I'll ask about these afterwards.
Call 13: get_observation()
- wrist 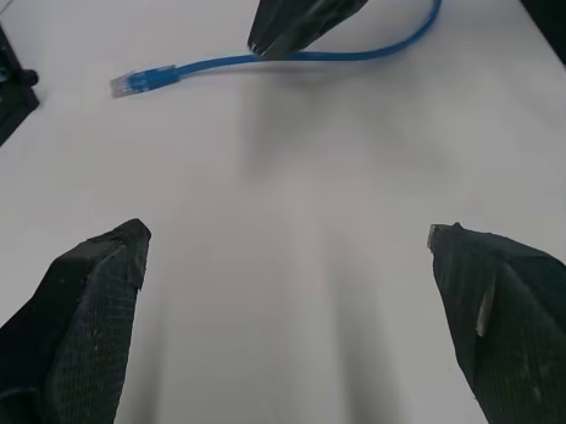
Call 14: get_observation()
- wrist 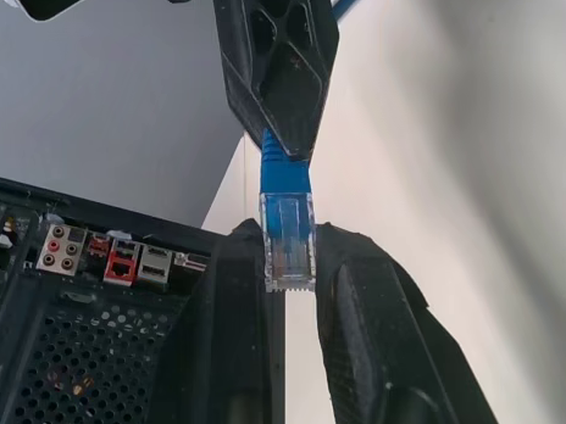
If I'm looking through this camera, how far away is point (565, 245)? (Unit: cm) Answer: Maybe 15.5 cm.
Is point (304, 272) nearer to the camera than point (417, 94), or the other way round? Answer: The nearer one is point (304, 272).
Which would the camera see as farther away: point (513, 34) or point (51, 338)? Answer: Point (51, 338) is further away.
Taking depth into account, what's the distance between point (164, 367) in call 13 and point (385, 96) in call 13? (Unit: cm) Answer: Approximately 17.8 cm.
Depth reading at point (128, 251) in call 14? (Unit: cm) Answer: The depth is 33.0 cm.
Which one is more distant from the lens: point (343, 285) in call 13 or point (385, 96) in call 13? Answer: I think point (385, 96) in call 13.
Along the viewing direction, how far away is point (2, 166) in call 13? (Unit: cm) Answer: It's about 24.8 cm away.
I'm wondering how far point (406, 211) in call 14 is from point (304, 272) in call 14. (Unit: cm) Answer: Around 15.6 cm, point to point.
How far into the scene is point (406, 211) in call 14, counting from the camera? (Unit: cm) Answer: Somewhere near 23.9 cm.
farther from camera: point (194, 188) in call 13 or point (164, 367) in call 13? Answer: I think point (194, 188) in call 13.
